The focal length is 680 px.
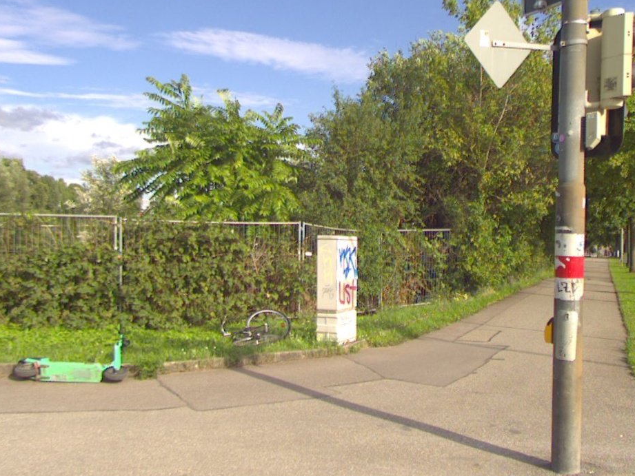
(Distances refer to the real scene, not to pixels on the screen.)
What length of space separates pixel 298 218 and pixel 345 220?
1.06 metres

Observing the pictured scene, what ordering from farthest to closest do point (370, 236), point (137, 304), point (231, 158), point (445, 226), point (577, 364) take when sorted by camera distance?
point (445, 226) → point (370, 236) → point (231, 158) → point (137, 304) → point (577, 364)

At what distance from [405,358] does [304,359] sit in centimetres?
130

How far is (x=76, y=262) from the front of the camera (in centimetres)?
1144

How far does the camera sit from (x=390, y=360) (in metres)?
8.63

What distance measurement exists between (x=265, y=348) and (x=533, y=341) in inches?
173

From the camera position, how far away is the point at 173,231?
12.3 m

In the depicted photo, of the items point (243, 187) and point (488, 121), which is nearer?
point (243, 187)

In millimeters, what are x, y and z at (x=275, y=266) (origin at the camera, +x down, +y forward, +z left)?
(537, 13206, 810)

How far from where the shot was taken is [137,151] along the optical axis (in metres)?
13.6

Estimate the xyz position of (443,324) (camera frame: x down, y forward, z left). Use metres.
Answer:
(1.53, 12.41, -2.30)

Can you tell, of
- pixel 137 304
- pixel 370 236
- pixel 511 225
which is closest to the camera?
pixel 137 304

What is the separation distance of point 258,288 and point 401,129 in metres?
4.78

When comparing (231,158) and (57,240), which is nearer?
(57,240)

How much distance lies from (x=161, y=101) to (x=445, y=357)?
875 cm

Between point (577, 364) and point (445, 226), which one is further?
point (445, 226)

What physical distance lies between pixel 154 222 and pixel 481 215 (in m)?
8.81

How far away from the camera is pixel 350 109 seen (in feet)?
47.4

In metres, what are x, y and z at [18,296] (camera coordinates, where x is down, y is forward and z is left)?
(0.96, 11.74, 5.08)

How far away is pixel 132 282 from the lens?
11.4 metres

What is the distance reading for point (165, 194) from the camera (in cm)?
1317

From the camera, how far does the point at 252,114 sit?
1445 cm

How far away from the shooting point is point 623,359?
8.87 meters
